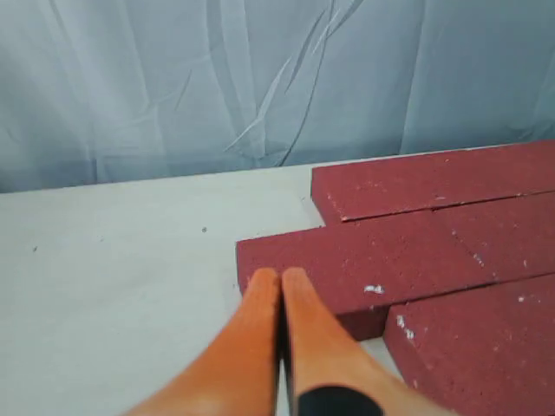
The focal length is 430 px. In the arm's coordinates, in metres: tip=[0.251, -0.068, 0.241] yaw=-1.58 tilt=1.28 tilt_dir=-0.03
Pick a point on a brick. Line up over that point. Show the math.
Brick: at (405, 255)
Spot straight below the gripper: below the image
Gap right in the image ~ 0.147 m
Gap up in the image ~ 0.234 m
Image right, in the arm's axes = (cos(yaw), sin(yaw)) = (cos(-1.58), sin(-1.58)) = (-0.009, -1.000)
Image up, in the arm's axes = (-sin(yaw), cos(yaw)) = (1.000, -0.009)
Move = gap right * image right + gap up * image up = 0.147 * (-0.009, -1.000) + 0.234 * (1.000, -0.009) = (0.233, -0.149) m
Target = tip + move = (0.251, -0.068) + (0.233, -0.149) = (0.484, -0.217) m
Distance to move = sqrt(0.233**2 + (-0.149)**2) = 0.277 m
Lined up to begin with (within 0.02 m)? 0.277 >= 0.02, so no
